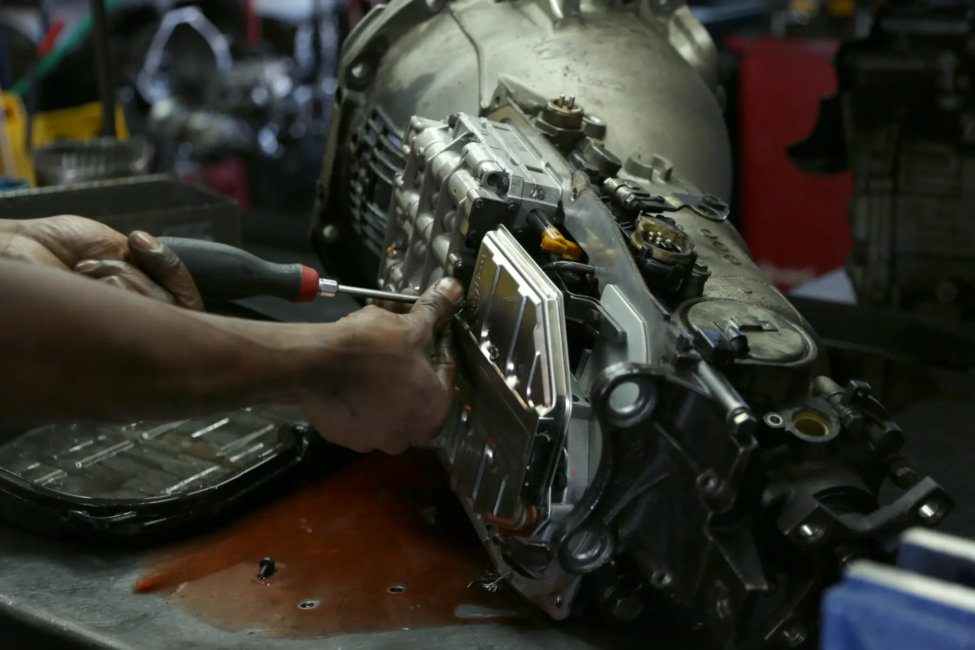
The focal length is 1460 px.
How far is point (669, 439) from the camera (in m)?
0.79
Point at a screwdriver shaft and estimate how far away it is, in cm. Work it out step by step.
Location: (362, 292)
Opposite edges: (318, 286), (415, 299)
Apparent size = √((415 − 318)² + (299 − 286)²) = 98 px
True size ≈ 6.4 cm
Depth = focal length × true size / apparent size = 1460 × 6.4 / 98 = 95.3 cm
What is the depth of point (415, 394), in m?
0.86
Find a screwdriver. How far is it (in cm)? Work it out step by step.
Location: (258, 276)
Opposite edges: (159, 240), (414, 301)
Apparent size = √((414 − 159)² + (301 − 240)²) = 262 px
True size ≈ 16.9 cm
Depth = focal length × true size / apparent size = 1460 × 16.9 / 262 = 94.2 cm
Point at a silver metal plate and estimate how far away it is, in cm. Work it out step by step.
Location: (509, 384)
Opposite edges: (500, 521), (515, 240)
Apparent size = √((515 − 500)² + (521 − 240)²) = 281 px
True size ≈ 16.5 cm
Depth = focal length × true size / apparent size = 1460 × 16.5 / 281 = 85.7 cm
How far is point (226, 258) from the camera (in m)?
0.94
